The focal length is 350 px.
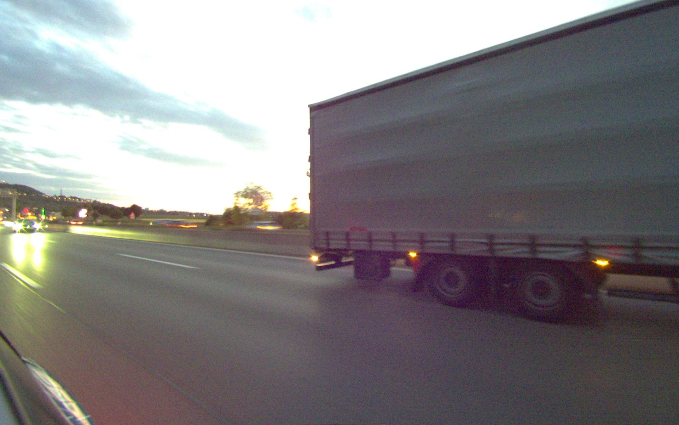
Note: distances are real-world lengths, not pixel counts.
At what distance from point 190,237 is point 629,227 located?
63.1ft

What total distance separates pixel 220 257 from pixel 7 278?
19.8 feet

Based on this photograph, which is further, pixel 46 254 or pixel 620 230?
pixel 46 254

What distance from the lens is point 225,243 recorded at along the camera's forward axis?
55.9ft

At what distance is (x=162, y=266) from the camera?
11105 millimetres

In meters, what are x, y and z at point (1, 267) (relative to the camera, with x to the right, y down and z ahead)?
(-10.13, 1.67, 10.75)

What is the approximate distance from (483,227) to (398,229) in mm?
1472

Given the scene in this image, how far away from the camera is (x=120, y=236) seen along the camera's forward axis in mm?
26570

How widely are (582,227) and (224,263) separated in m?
9.94

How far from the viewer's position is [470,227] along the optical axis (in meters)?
5.51

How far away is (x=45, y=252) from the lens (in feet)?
52.5

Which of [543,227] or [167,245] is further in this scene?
[167,245]

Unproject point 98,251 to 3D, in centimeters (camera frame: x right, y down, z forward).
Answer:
(-1083, 180, 1623)

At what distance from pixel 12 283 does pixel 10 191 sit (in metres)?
91.1

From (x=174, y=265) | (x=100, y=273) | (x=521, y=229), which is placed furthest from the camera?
(x=174, y=265)

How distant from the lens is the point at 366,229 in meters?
6.79

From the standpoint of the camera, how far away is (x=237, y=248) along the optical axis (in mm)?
16152

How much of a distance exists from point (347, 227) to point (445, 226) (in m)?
2.05

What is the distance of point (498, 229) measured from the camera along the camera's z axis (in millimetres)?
5238

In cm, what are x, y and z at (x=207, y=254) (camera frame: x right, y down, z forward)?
(-517, 173, 1440)

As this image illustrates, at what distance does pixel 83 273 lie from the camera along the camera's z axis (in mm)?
9599

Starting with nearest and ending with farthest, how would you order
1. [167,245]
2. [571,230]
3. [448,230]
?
[571,230] → [448,230] → [167,245]

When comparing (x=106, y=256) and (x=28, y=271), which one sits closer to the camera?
(x=28, y=271)
